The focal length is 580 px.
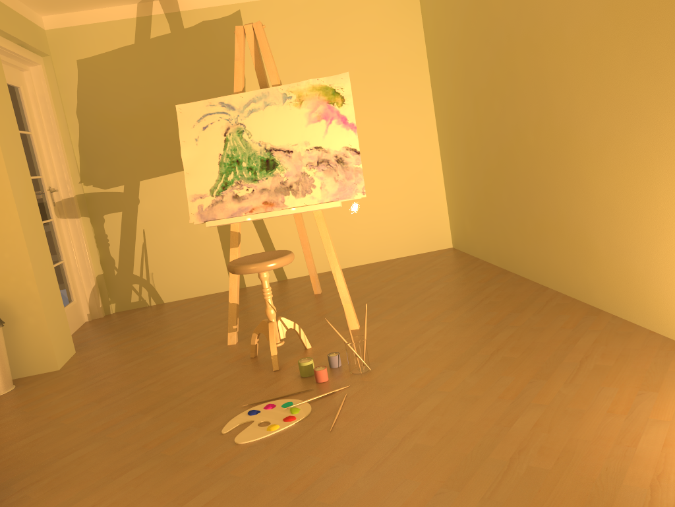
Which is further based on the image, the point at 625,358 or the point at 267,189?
the point at 267,189

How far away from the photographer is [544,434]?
6.32 feet

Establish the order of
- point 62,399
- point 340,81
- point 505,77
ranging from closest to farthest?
point 62,399
point 340,81
point 505,77

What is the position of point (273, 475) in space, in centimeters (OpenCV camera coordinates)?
(-21, 74, 195)

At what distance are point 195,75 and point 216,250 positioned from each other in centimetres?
144

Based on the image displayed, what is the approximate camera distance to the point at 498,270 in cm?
417

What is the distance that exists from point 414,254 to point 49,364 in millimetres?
3032

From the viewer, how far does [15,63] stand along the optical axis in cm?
419

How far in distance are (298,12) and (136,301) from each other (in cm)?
275

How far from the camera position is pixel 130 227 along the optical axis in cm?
485

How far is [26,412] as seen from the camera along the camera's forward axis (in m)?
2.93

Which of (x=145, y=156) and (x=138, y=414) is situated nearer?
(x=138, y=414)

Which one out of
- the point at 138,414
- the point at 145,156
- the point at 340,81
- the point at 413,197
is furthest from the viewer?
the point at 413,197

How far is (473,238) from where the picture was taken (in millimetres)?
4685

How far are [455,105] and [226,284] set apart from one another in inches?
94.2

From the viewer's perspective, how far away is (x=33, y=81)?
14.7 ft

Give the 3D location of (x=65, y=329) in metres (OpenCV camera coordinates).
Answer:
(-1.76, 0.49, 3.79)

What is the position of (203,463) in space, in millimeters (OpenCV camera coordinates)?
(-485, 760, 2115)

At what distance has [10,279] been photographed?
3.44 m

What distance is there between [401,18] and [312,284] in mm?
2381

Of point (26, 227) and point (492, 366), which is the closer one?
point (492, 366)

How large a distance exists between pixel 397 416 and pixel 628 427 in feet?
2.59

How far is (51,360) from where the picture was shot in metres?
3.55
